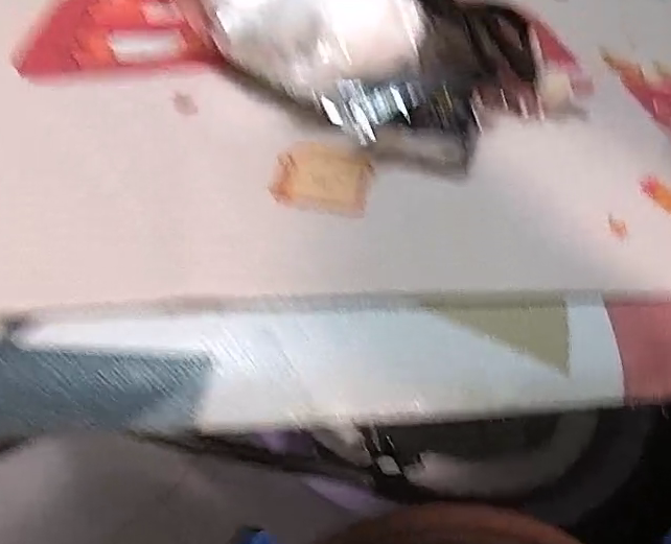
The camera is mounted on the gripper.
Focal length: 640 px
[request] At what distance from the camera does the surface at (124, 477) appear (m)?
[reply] Its depth is about 0.695 m.
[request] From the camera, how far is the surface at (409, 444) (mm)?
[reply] 485 mm or so.
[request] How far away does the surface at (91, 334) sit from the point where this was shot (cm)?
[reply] Depth: 21.3 cm.
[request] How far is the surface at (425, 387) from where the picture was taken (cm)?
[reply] About 21.8 cm from the camera.
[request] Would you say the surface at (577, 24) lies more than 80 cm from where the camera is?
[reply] no
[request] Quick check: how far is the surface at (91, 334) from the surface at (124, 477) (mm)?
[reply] Looks like 551 mm.
